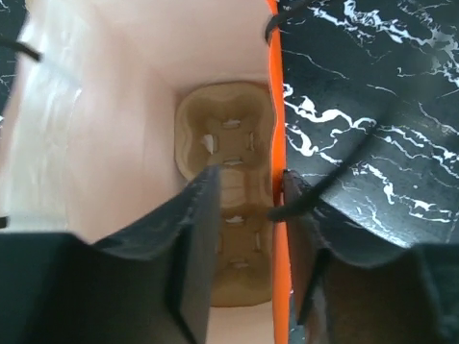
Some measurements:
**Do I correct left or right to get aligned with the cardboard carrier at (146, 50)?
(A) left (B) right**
A

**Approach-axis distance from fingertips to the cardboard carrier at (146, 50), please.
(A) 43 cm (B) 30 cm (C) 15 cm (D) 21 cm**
C

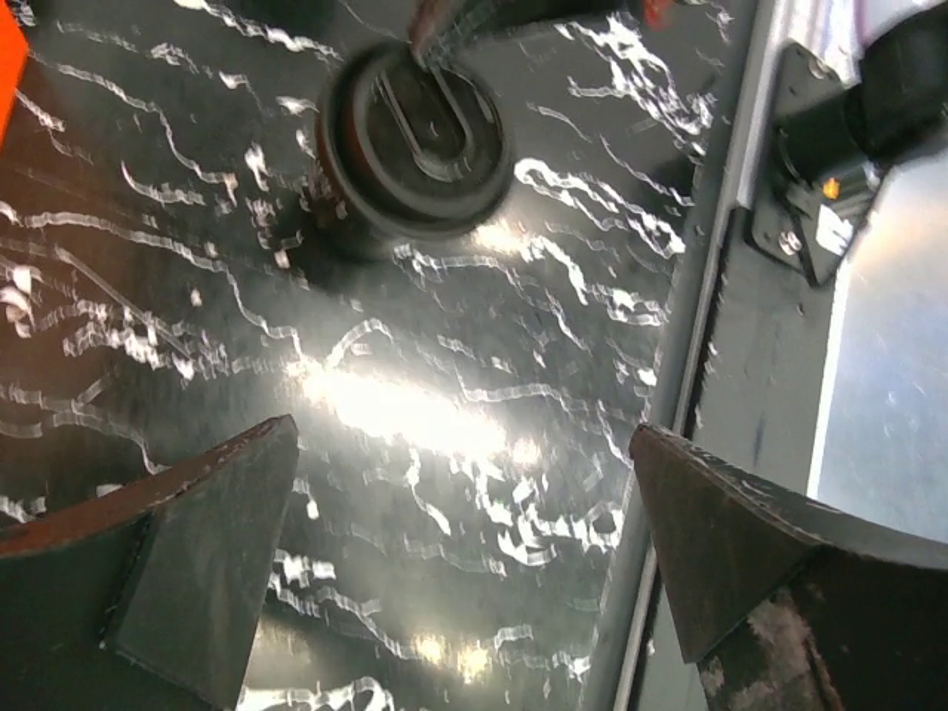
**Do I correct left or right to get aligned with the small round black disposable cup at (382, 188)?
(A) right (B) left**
B

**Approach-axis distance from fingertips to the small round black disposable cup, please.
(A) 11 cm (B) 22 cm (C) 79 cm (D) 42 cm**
A

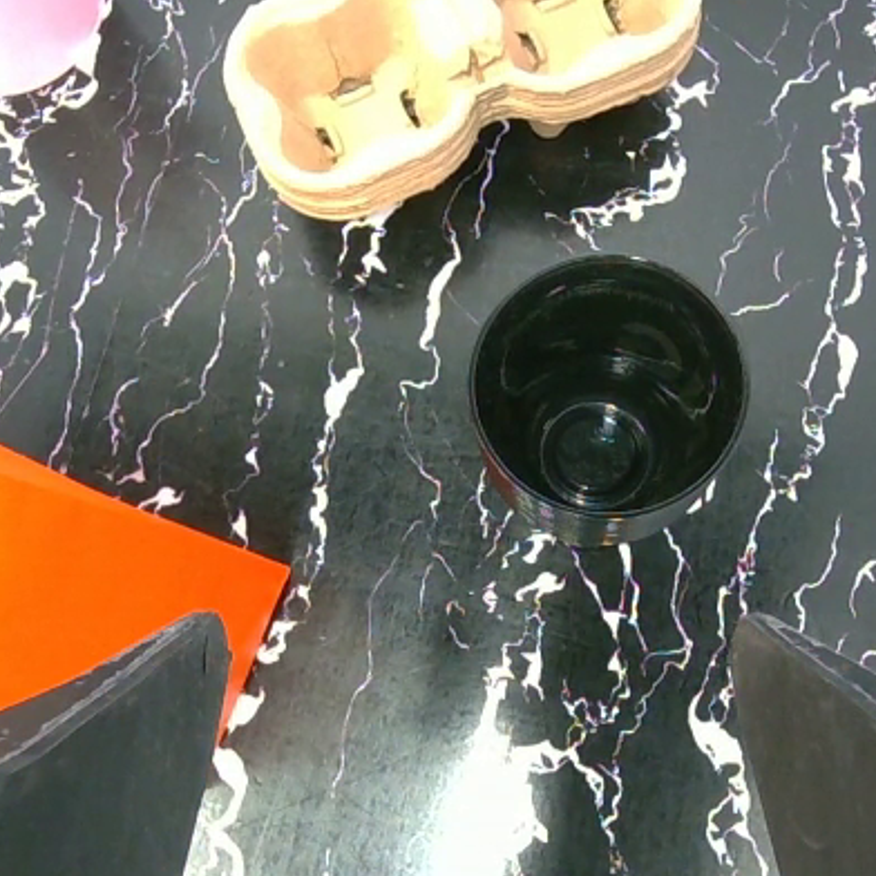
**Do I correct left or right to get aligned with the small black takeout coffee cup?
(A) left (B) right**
B

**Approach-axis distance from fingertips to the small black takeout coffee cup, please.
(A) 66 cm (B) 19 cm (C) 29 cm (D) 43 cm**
B

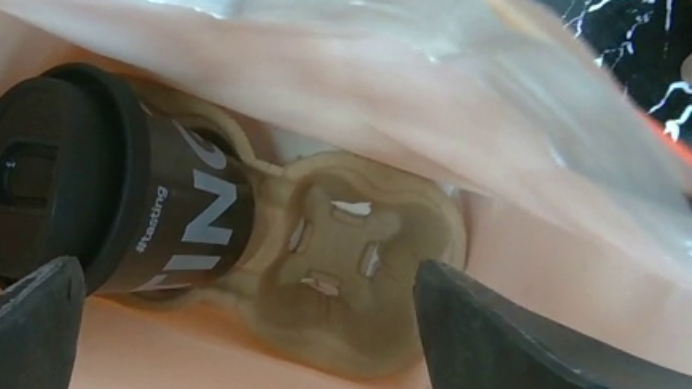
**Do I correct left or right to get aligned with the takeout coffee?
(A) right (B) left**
B

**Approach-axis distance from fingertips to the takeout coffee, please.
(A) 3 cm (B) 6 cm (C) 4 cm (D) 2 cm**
B

